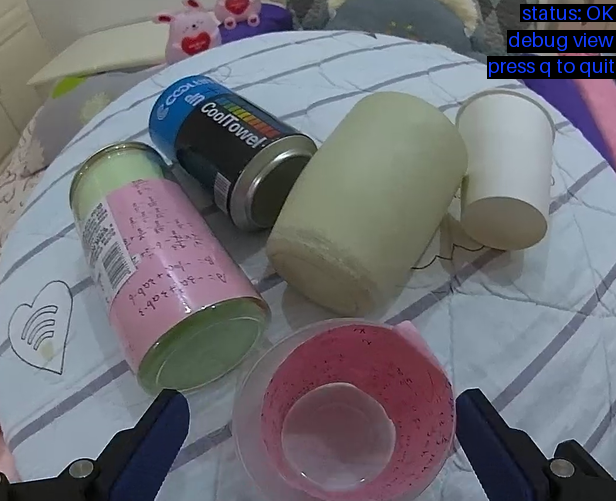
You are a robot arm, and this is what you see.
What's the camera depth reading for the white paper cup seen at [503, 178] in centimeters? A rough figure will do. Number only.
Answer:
17
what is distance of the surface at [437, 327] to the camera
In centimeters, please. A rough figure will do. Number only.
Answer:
18
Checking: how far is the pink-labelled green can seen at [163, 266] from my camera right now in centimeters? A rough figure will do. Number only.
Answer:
13
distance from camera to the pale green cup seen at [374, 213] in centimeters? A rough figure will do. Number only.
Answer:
15
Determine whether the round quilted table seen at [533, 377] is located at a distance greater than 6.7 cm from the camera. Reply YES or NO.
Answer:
YES.
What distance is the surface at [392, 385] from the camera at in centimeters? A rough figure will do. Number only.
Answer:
13
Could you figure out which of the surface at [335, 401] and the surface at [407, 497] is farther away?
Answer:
surface at [335, 401]
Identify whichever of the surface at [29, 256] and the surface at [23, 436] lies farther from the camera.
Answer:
surface at [29, 256]
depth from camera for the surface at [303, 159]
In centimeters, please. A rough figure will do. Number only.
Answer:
19
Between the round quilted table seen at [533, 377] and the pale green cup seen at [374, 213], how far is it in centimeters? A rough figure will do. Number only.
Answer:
12
